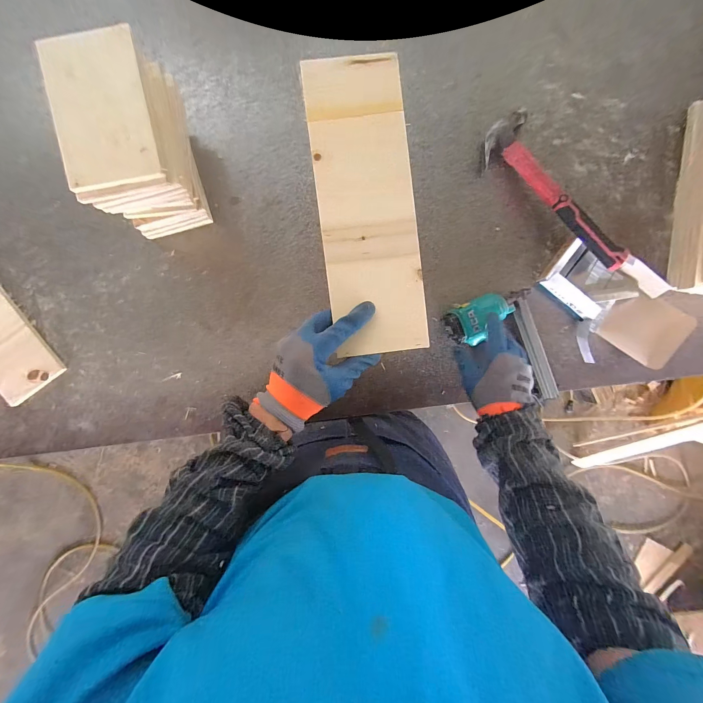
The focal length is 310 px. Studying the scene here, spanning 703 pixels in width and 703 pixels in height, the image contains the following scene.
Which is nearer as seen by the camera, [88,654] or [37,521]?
[88,654]

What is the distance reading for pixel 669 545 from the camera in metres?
1.438

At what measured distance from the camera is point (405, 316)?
0.380 m

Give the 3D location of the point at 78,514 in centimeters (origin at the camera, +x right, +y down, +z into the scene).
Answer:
(-122.9, 73.6, 139.0)

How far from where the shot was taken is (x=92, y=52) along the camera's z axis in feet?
1.263

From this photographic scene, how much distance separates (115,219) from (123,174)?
205 mm

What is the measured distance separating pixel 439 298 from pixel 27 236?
0.744m

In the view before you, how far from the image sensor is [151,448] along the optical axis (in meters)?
1.379

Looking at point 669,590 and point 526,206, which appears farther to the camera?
point 669,590

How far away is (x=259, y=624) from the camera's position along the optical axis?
0.707ft

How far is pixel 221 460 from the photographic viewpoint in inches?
13.56

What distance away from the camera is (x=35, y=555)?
1.414 meters

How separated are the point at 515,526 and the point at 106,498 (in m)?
1.640

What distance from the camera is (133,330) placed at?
21.93 inches

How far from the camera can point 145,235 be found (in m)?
0.529

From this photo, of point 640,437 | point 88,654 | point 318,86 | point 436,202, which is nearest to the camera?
point 88,654

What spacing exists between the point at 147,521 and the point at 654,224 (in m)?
0.940

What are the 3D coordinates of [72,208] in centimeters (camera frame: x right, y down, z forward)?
(-49.9, -25.6, 55.1)

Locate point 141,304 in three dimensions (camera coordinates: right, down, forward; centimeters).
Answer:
(-37.7, -8.4, 55.5)

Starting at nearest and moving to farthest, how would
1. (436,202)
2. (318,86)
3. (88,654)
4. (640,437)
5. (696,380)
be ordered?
(88,654)
(318,86)
(436,202)
(696,380)
(640,437)

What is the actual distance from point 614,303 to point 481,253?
0.294 metres

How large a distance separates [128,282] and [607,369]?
0.909 meters
